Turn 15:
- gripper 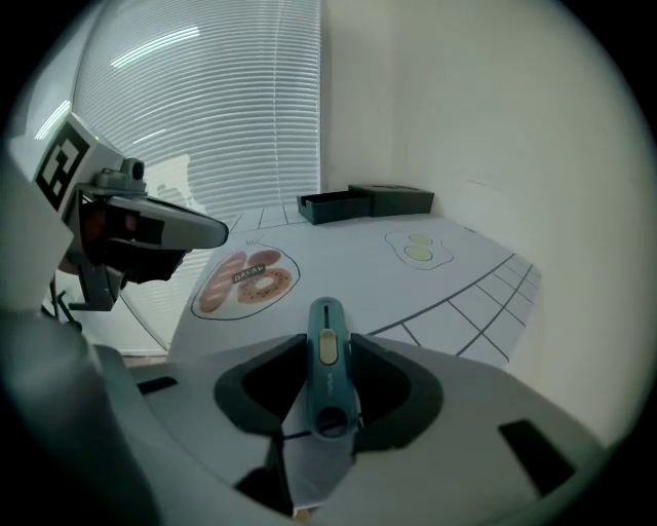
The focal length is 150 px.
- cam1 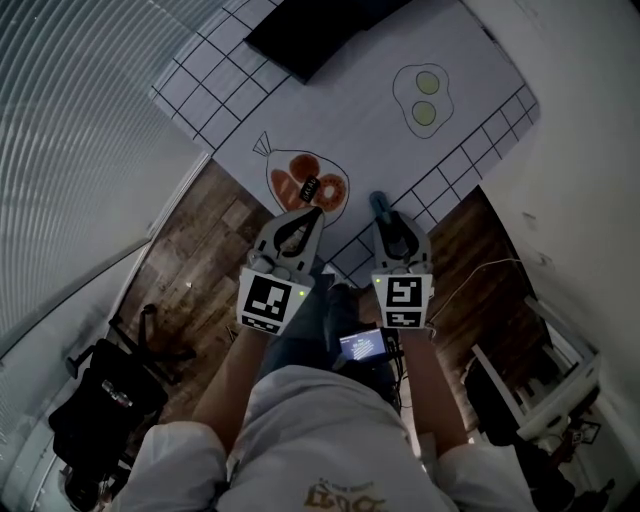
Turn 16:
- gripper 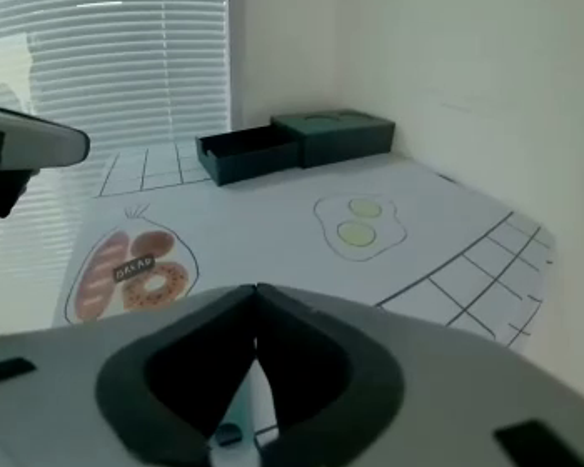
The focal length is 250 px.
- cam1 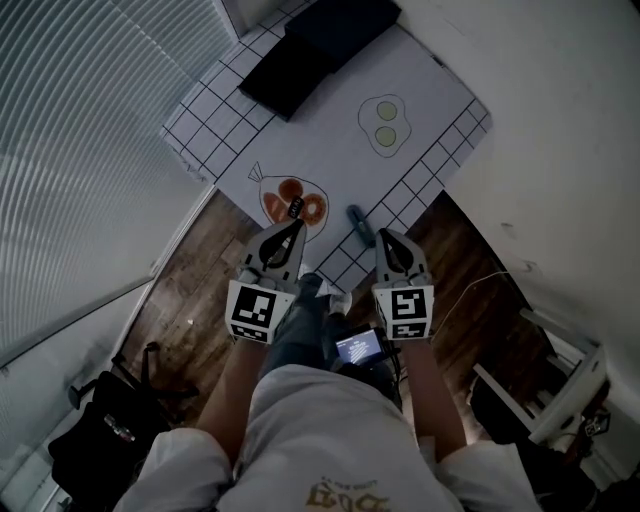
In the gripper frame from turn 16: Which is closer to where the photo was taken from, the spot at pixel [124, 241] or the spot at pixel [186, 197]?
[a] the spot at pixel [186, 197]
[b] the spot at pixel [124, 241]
[b] the spot at pixel [124, 241]
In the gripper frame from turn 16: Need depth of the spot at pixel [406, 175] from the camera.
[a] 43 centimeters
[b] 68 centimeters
[a] 43 centimeters
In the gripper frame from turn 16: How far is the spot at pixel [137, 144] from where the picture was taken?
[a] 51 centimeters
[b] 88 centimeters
[a] 51 centimeters
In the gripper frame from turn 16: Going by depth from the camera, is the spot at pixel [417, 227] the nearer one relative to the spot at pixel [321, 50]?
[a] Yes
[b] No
[a] Yes
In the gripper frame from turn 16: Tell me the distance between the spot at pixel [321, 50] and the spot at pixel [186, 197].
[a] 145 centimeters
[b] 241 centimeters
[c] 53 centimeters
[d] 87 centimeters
[c] 53 centimeters
